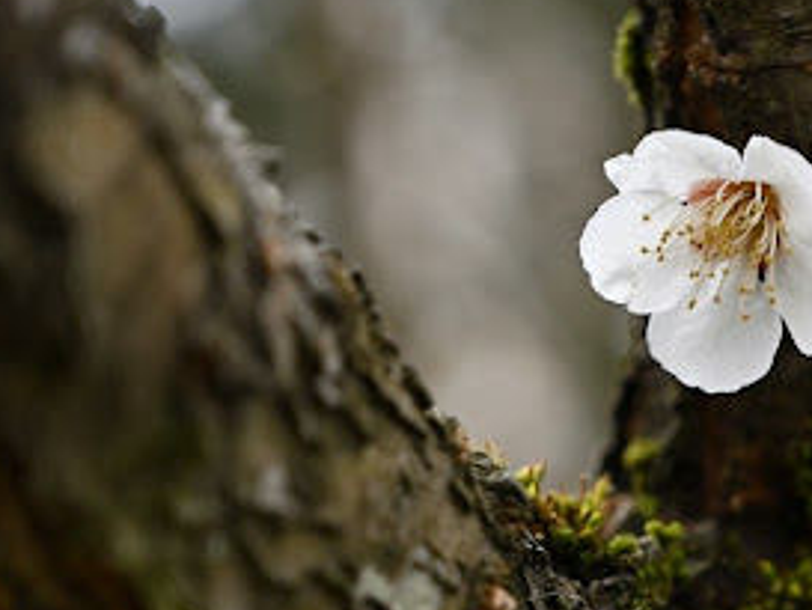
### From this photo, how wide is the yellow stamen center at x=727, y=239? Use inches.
0.5 in

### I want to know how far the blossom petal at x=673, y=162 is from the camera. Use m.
0.186 m

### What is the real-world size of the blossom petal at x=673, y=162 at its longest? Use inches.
0.4 in

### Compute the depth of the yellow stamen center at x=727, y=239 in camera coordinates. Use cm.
19.1 cm

